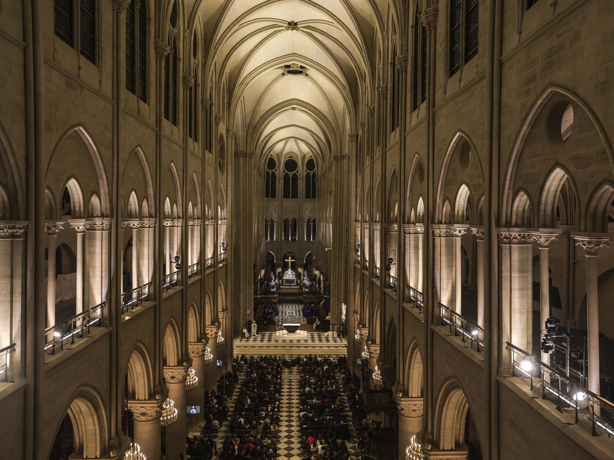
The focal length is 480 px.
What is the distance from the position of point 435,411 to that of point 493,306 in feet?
15.9

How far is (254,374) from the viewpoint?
94.9 ft

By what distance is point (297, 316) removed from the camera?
153ft

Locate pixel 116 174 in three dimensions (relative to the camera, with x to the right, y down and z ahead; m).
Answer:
(-5.00, -1.45, 12.42)

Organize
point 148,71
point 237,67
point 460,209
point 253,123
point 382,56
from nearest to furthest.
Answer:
point 460,209, point 148,71, point 382,56, point 237,67, point 253,123

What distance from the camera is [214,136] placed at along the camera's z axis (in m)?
27.2

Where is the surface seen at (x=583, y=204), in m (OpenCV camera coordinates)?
(4.02, -0.37, 7.00)

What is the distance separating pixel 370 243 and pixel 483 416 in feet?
50.0

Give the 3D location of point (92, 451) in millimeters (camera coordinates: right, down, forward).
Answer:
(-5161, 5329, 11362)

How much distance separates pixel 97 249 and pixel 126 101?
4303mm

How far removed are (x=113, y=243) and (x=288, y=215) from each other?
189ft

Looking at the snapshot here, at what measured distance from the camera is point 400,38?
683 inches

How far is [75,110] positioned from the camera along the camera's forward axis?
1009cm

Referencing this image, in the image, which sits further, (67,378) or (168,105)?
(168,105)

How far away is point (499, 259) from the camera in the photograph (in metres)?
9.31

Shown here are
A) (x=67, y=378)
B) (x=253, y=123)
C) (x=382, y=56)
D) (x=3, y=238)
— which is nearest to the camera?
(x=3, y=238)

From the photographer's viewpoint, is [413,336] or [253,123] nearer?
[413,336]

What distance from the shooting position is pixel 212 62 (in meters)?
24.4

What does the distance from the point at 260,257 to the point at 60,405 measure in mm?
54048

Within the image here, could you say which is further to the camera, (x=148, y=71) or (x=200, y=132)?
(x=200, y=132)

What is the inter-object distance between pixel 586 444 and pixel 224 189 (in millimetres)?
27370

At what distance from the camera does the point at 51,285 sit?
9.99 meters

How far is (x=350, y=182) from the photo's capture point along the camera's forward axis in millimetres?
34775
